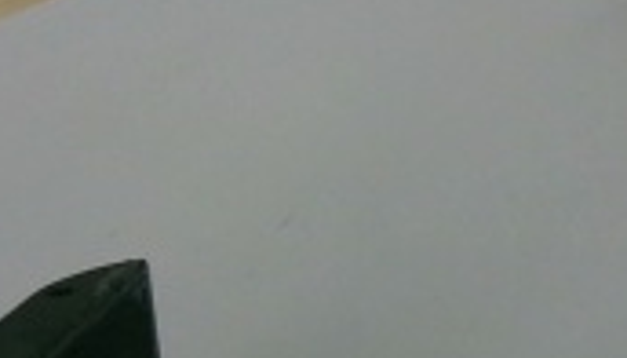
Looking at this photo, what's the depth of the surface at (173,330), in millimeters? 239 mm
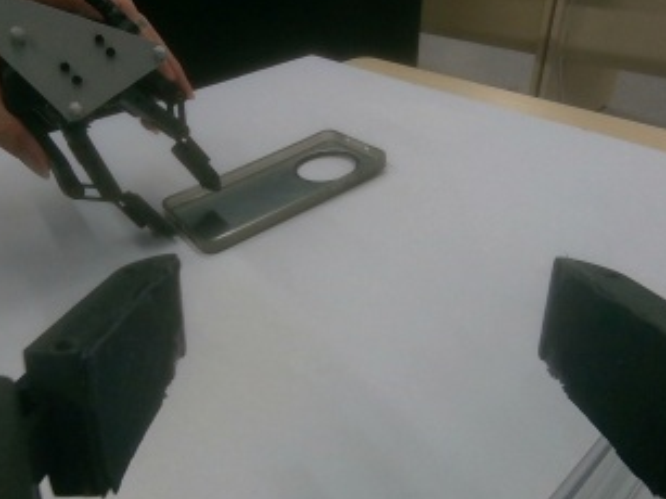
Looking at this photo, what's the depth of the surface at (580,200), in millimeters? 330 mm
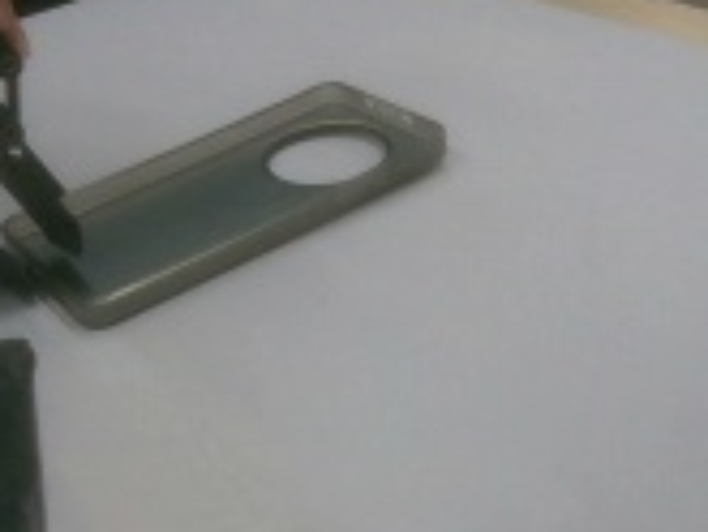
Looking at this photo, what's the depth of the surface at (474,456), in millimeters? 248 mm
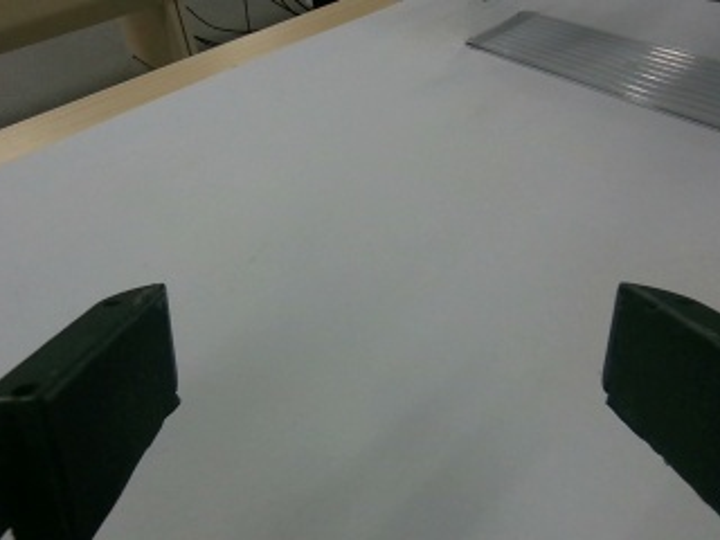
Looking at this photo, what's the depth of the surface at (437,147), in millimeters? 326 mm
